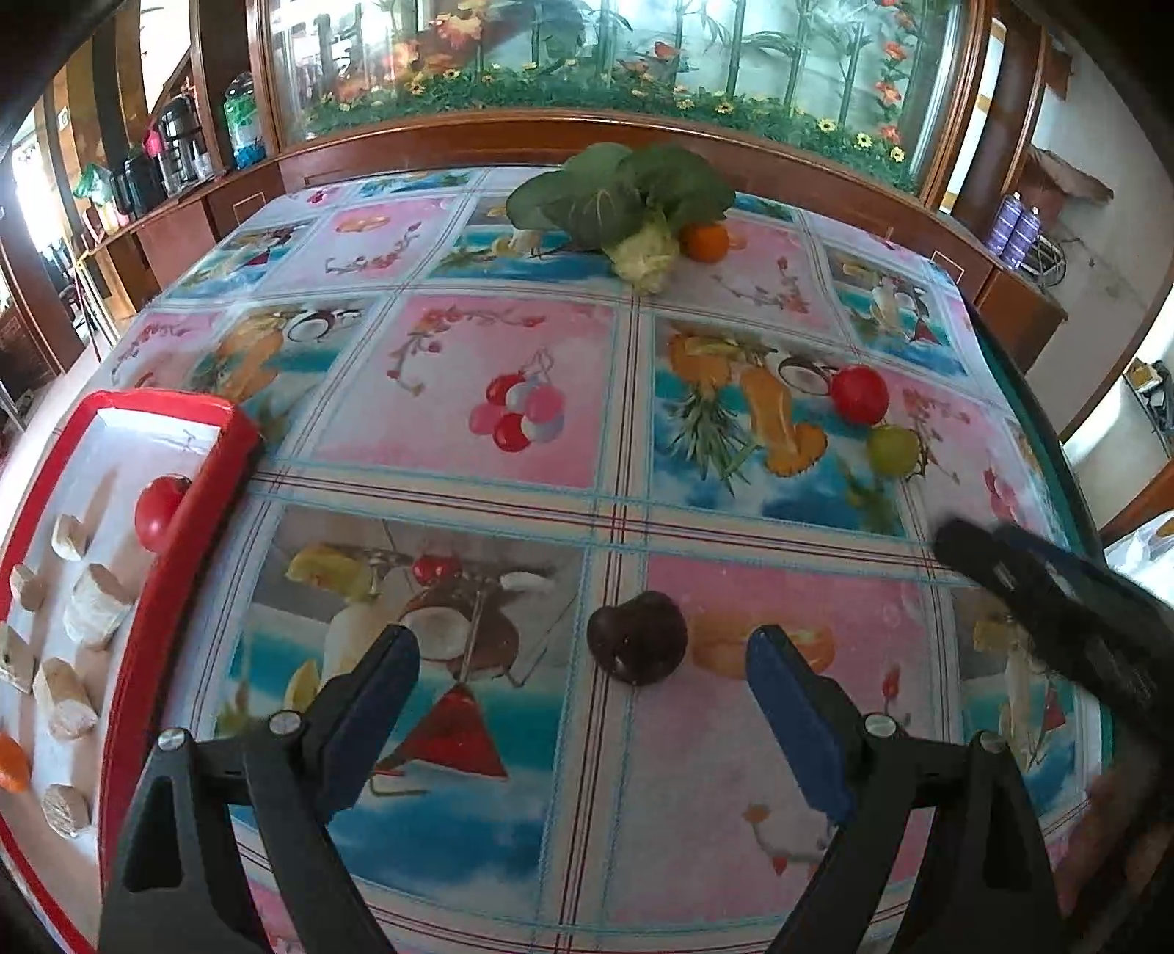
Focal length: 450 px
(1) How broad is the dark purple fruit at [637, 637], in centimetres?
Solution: Approximately 2.8 centimetres.
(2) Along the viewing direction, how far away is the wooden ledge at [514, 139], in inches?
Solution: Approximately 31.1 inches.
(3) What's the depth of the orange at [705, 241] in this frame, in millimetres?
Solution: Approximately 258 millimetres.
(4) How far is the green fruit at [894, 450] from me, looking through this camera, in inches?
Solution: Approximately 6.7 inches.
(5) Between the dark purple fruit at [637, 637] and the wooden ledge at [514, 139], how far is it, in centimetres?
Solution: Approximately 112.7 centimetres.
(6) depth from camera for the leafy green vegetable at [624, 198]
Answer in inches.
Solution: Approximately 8.3 inches.
